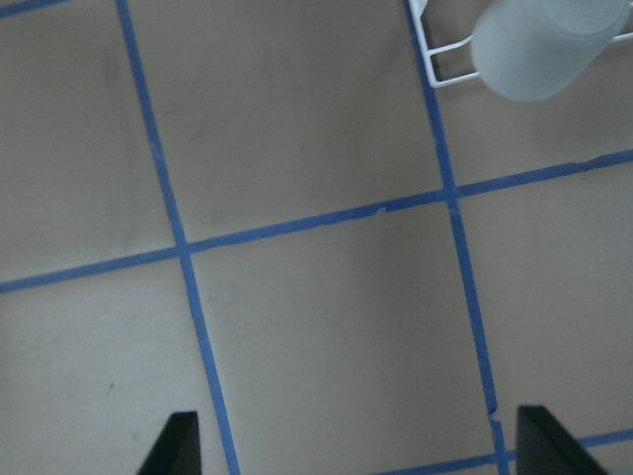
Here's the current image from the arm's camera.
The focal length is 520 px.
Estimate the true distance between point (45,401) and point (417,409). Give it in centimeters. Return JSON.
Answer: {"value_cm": 34.0}
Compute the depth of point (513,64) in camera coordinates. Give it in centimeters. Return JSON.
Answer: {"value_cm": 32.0}
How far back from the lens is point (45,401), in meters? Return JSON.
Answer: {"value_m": 0.481}
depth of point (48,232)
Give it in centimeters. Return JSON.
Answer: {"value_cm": 46.4}
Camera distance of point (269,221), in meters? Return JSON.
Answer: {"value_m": 0.452}
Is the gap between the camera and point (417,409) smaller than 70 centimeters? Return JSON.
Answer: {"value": true}
